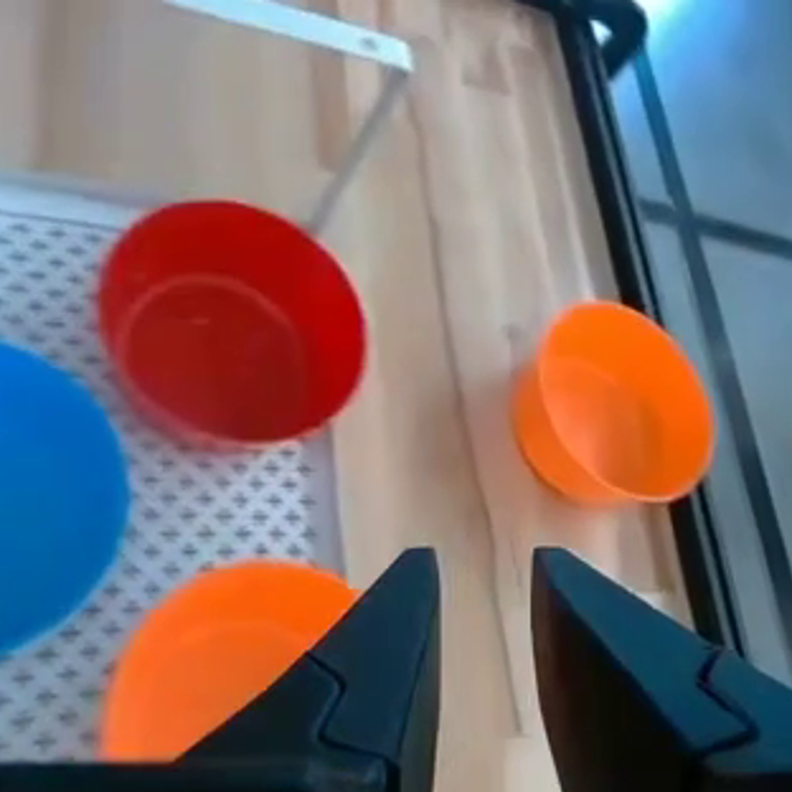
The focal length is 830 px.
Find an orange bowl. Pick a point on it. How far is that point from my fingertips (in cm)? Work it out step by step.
Where the fingertips would meet: at (504, 595), depth ≈ 10.9 cm
Orange bowl: at (214, 666), depth ≈ 33.9 cm
Ahead = object depth - fingertip depth = 33.9 - 10.9 = 23.0 cm
Right of the fingertips ≈ -9.7 cm
Down from the fingertips ≈ 6.8 cm
Straight-line distance = √(ahead² + right² + down²) = √(23.0² + (-9.7)² + 6.8²) = 25.9 cm
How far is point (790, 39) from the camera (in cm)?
280.2
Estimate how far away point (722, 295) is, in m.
2.075
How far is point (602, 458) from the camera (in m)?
0.487
